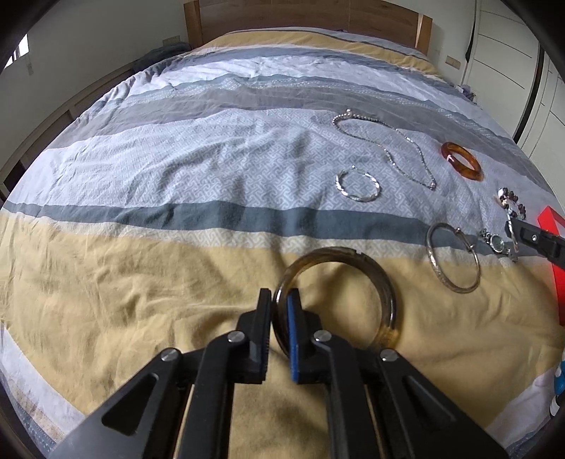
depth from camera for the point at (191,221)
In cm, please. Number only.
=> 16.1
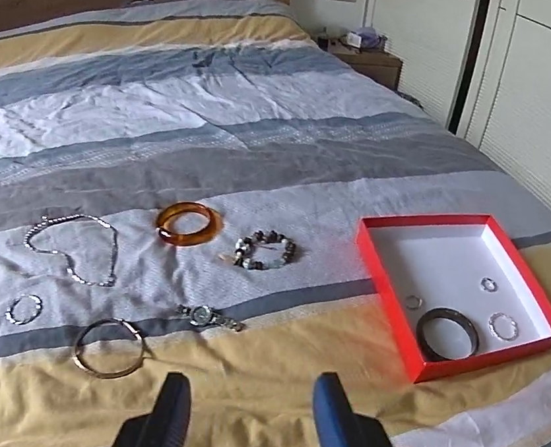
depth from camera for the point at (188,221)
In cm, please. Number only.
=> 50.7
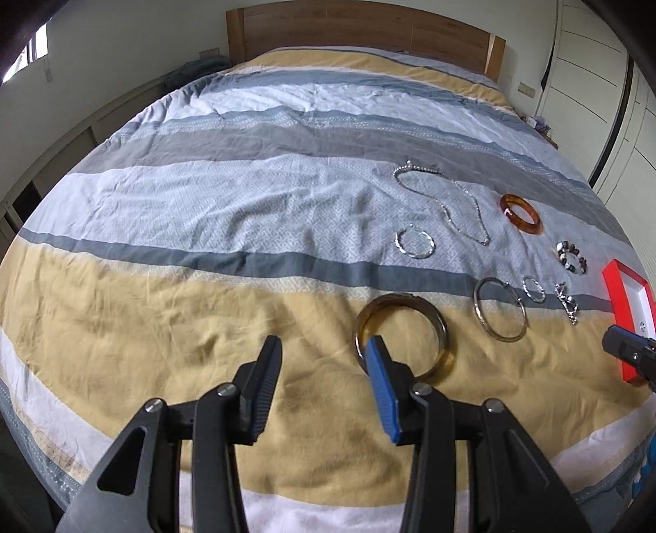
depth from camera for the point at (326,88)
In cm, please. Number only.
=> 62.1
